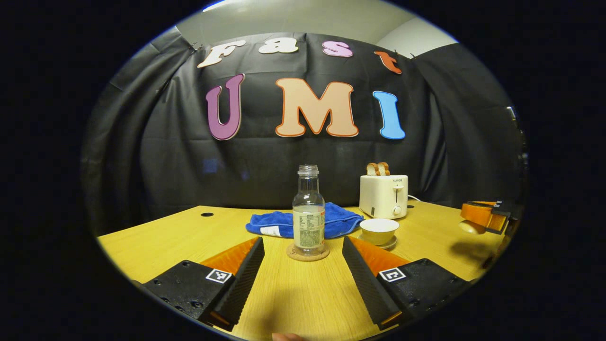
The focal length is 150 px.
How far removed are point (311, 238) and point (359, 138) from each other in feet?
1.658

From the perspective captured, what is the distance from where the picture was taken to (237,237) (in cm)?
34.6

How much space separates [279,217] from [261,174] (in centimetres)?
24.2

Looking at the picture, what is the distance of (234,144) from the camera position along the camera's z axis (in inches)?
22.50

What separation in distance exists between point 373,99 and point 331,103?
0.222 metres

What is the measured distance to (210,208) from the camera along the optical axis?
1.954 feet

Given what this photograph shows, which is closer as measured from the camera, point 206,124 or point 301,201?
point 301,201

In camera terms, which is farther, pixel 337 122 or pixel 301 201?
pixel 337 122

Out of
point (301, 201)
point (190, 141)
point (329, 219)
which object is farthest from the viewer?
point (190, 141)

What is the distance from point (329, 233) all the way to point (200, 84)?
957mm

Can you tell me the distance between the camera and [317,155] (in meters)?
0.596

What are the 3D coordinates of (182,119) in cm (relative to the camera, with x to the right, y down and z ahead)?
(-60.1, -30.6, 53.4)

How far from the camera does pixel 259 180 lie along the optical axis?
23.85 inches

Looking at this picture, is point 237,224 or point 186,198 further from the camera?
point 186,198

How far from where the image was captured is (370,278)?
0.216 ft

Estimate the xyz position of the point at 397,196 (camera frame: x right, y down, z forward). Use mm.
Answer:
(293, 82, 396)

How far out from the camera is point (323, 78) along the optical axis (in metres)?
0.555

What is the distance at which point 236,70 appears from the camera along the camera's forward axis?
0.533 m

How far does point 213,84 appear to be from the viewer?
1.748ft

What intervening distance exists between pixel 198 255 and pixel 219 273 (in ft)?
0.895

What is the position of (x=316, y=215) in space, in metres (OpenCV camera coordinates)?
(0.025, 0.084, 0.252)

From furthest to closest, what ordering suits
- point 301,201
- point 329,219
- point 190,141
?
point 190,141 → point 329,219 → point 301,201

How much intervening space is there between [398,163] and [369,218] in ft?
1.152
